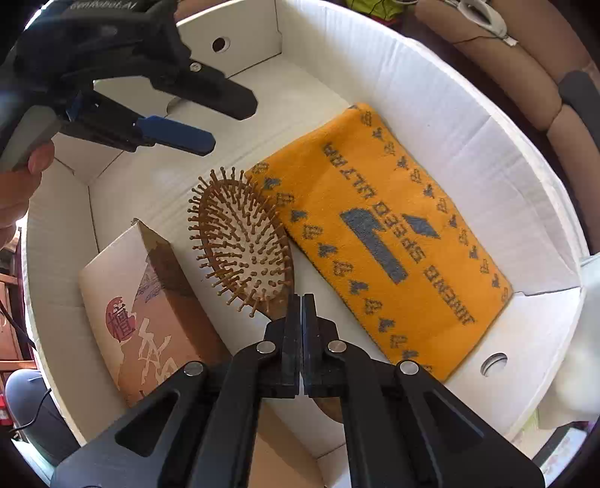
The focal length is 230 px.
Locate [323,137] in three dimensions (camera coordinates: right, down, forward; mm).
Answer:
(19, -81, 167)

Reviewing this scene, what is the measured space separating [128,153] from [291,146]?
19.6cm

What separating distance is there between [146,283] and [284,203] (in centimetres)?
10.9

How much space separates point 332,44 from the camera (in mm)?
156

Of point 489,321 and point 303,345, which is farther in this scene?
point 489,321

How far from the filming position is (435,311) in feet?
0.460

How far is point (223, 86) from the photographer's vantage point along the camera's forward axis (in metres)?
0.089

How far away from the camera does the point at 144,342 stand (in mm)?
104

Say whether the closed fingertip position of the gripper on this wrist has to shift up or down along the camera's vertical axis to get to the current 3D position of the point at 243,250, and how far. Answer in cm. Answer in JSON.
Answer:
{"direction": "up", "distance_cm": 3.0}

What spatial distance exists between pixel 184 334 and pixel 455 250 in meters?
0.197

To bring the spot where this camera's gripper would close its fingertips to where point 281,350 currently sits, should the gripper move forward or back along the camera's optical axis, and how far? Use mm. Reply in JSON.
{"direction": "back", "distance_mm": 50}

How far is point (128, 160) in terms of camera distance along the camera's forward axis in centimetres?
19.8

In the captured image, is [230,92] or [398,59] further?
[398,59]

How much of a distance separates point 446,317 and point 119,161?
35.5 centimetres

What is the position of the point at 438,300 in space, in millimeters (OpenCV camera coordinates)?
(102, 43, 142)

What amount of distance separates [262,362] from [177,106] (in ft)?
0.914

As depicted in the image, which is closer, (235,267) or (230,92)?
(230,92)

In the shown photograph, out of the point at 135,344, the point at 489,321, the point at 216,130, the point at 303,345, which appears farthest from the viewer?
the point at 216,130

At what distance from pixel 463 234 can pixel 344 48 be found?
19.1 centimetres

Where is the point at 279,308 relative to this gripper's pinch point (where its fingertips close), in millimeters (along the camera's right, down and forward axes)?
(-14, 9, 26)

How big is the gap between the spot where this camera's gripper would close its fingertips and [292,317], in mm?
34

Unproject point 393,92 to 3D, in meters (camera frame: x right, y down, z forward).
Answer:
(0.076, -0.120, 0.146)

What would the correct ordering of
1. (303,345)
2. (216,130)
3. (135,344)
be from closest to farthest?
(303,345) < (135,344) < (216,130)

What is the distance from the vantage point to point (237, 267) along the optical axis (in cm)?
16.2

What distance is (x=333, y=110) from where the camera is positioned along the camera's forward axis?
197 millimetres

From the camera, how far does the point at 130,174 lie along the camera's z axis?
0.634 feet

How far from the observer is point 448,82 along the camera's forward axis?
0.098 metres
